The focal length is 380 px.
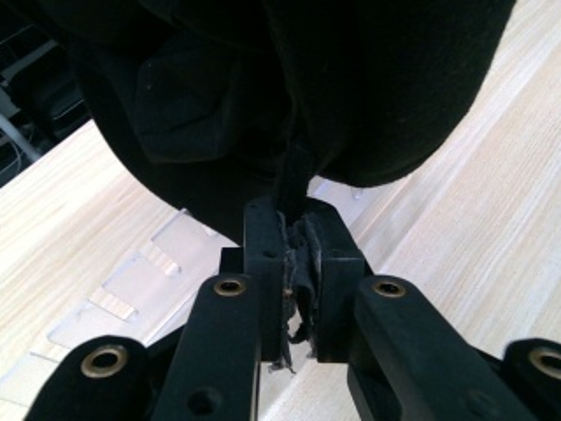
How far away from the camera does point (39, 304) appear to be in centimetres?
30.7

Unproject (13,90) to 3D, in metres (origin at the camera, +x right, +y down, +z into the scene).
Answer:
(-0.687, -0.309, 0.928)

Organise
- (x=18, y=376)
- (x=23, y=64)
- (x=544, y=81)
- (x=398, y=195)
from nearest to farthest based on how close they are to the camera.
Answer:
(x=18, y=376)
(x=398, y=195)
(x=544, y=81)
(x=23, y=64)

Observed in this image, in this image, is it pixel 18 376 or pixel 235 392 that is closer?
pixel 235 392

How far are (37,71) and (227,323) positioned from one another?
1.173 m

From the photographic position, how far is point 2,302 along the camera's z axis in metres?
0.317

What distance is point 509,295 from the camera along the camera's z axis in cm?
23.1

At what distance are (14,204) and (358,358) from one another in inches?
17.53

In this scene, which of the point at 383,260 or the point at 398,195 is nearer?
the point at 383,260

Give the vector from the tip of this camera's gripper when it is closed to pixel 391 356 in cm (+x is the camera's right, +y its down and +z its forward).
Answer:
(1.5, 1.6, -5.2)

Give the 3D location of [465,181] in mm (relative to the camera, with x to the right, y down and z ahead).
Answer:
(135, -21, 287)

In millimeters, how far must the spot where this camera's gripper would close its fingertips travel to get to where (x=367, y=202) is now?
191

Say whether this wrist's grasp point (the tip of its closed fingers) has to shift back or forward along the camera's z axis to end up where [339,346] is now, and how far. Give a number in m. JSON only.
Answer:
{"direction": "back", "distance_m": 0.029}

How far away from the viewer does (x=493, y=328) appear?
221mm

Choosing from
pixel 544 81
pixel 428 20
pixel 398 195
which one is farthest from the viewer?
pixel 544 81

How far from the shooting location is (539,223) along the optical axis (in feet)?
0.833

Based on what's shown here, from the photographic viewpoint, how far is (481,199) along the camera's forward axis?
274 mm

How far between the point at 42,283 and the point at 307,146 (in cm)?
32.8

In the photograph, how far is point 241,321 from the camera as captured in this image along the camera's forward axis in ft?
0.213

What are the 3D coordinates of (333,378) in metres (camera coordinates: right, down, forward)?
(0.031, 0.098, 0.223)

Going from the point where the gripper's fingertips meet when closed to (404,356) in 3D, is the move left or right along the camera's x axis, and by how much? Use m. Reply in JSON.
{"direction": "right", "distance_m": 0.016}

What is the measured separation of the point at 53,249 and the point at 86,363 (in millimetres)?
340

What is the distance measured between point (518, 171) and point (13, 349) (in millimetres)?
405

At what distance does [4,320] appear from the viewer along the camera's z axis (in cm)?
30.5

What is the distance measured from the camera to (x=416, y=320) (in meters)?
0.067

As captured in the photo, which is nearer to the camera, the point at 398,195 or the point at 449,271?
the point at 449,271

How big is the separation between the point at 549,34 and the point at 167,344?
44.3 centimetres
